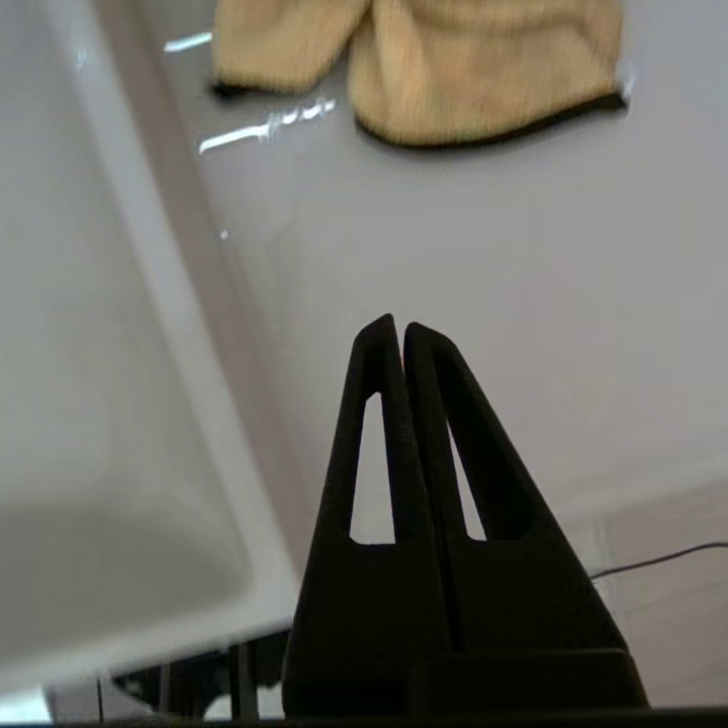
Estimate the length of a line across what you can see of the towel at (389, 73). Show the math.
Actual size ≈ 16.2 cm
Edge pixels: (213, 73), (619, 73)
Apparent size = 619 − 213 = 406 px
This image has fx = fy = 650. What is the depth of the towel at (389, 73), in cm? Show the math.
Depth = focal length × actual size ÷ apparent size = 650 × 16.2 ÷ 406 = 25.9 cm
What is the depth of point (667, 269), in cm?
28.5
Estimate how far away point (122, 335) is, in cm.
30.0
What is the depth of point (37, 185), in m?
0.28
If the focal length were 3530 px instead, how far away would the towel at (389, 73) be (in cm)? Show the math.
Depth = focal length × actual size ÷ apparent size = 3530 × 16.2 ÷ 406 = 140.9 cm
